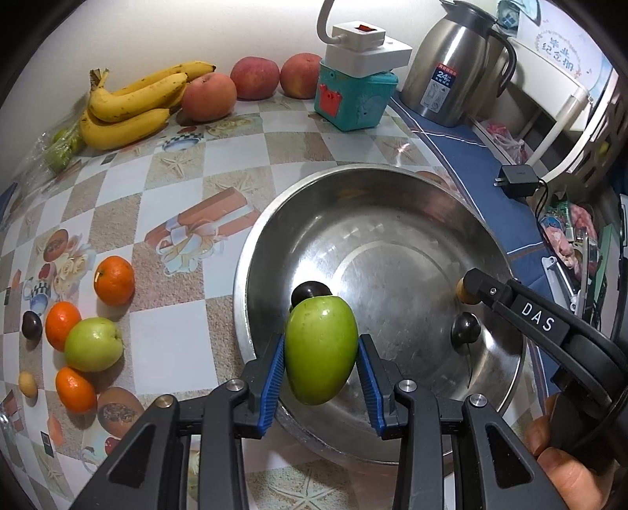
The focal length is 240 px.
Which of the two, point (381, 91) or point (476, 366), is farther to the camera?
point (381, 91)

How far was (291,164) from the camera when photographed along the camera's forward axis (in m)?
0.217

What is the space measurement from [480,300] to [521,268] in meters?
0.138

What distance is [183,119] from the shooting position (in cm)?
24.0

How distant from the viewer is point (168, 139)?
0.216 meters

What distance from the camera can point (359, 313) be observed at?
16.9 centimetres

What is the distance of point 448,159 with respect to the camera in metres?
0.282

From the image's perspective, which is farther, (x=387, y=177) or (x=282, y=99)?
(x=282, y=99)

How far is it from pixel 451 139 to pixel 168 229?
1.403 feet

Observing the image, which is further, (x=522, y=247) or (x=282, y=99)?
(x=282, y=99)

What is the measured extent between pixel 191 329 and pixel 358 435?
0.130 metres

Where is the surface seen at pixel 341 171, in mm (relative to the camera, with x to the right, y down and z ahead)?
(19, -84, 179)

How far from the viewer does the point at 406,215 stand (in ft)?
0.687

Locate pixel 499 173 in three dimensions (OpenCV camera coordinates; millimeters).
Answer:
(295, -168, 284)

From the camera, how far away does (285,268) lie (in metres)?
0.168

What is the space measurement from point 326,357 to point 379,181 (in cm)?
16.1

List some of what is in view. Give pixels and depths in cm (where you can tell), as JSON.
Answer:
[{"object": "small tan fruit", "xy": [28, 384]}, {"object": "green oval fruit", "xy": [320, 348], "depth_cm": 9.8}, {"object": "green apple", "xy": [94, 344]}, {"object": "big steel bowl", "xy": [274, 219], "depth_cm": 15.5}, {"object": "dark plum", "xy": [31, 324]}, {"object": "steel kettle", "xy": [451, 66]}]

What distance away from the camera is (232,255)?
0.172 meters
